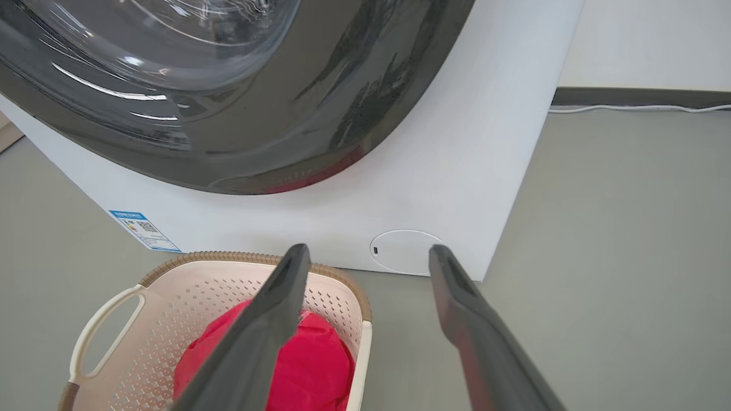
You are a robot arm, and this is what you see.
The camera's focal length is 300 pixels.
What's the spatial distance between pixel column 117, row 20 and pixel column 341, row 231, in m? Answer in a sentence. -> The direct distance between pixel column 117, row 20 and pixel column 341, row 231 works out to 0.337 m.
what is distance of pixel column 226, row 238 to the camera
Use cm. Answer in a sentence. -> Seen from the camera, pixel column 226, row 238 lies at a depth of 50.3 cm.
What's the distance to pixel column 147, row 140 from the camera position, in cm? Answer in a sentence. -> From the lens, pixel column 147, row 140 is about 31.9 cm away.
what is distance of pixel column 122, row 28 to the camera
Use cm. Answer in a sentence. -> The z-distance from the camera to pixel column 122, row 28 is 27.8 cm.
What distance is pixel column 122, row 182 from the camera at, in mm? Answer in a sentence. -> From the viewpoint of this photo, pixel column 122, row 182 is 416 mm away.
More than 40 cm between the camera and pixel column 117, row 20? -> nope
